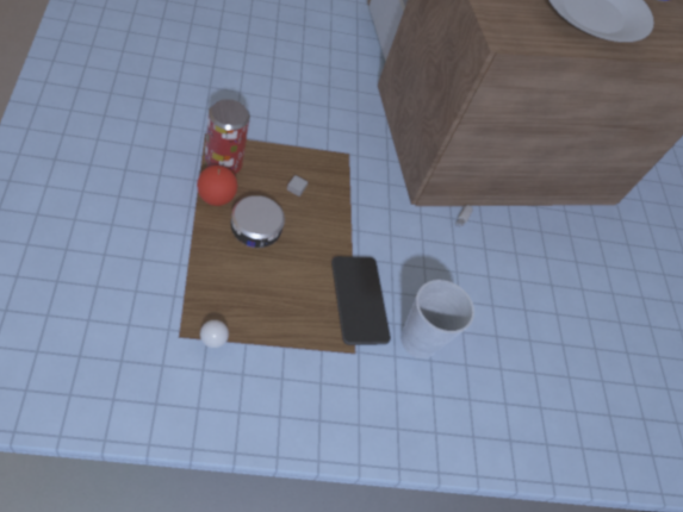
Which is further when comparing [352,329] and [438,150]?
[438,150]

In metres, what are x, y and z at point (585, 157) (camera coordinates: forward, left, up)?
(1.150, -0.414, 0.166)

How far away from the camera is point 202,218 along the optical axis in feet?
3.488

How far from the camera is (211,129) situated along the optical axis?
1039 mm

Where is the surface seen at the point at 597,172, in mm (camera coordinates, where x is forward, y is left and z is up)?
(1193, -450, 147)

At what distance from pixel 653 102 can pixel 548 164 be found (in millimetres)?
179

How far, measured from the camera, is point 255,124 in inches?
47.46

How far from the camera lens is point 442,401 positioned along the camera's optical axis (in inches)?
38.71

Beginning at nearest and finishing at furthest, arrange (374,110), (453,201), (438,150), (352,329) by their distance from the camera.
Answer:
(352,329), (438,150), (453,201), (374,110)

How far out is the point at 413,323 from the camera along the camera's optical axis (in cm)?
95.6

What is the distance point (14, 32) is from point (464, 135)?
5.951ft

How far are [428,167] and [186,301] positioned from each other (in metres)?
0.454

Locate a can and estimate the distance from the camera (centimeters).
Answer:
(256, 222), 104.1 centimeters

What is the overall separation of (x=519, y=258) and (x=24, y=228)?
2.680ft

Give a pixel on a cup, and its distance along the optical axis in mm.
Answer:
(441, 313), 1010 mm

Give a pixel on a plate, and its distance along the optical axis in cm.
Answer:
(600, 5), 102.4 cm

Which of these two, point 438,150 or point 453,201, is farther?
point 453,201

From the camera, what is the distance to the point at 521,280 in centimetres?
114.5

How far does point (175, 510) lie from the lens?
1.481 metres

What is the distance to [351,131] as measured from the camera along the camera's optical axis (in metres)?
1.250

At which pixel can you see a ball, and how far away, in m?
(213, 333), 0.915 m
